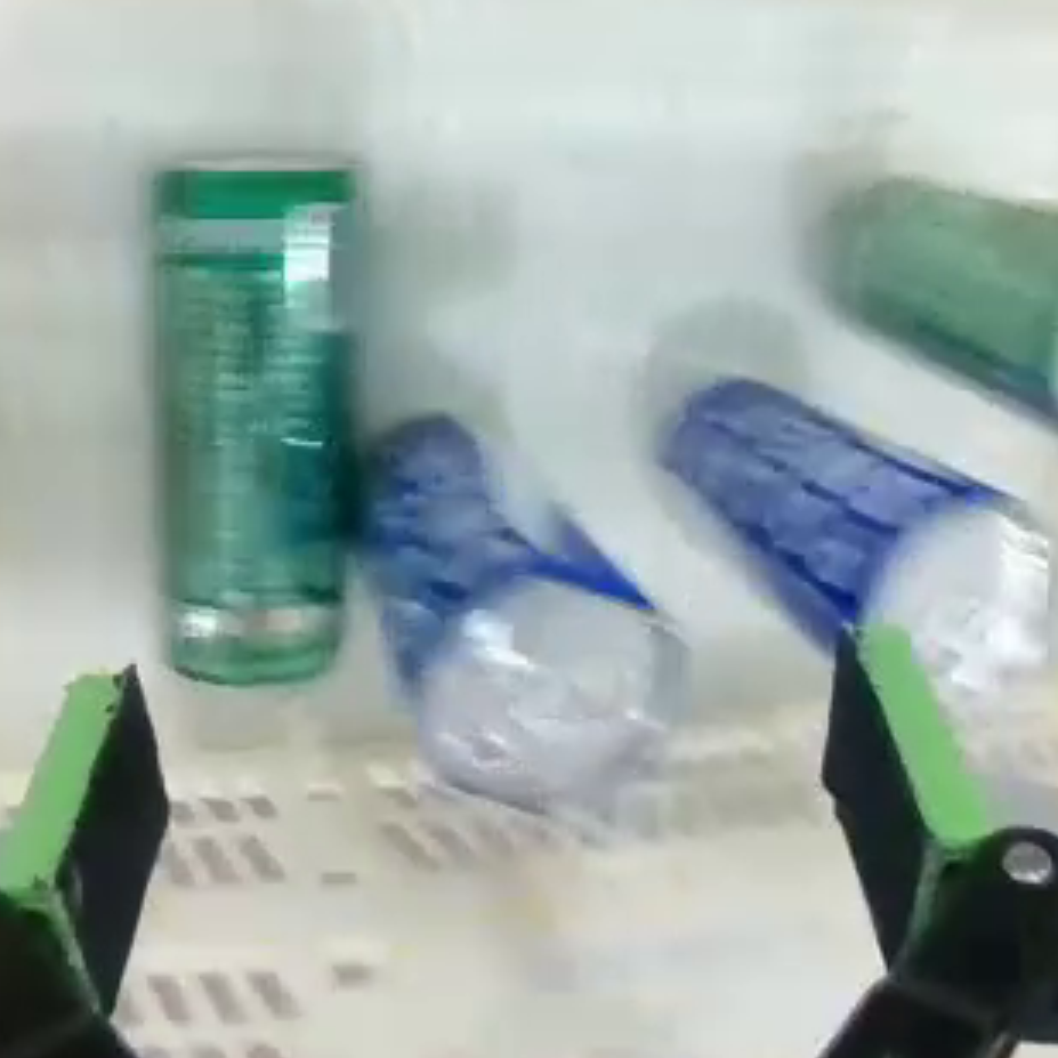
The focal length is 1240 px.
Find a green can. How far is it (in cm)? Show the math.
Position in the image: (255, 231)
Edges: (255, 162), (255, 683)
Size in the image = 683 - 162 = 521 px
True size: about 12.9 cm
Distance from the camera = focal length * true size / size in the image = 1240 * 12.9 / 521 = 30.7 cm
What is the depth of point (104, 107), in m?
0.31
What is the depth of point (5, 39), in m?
0.31
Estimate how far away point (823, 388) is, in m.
0.36
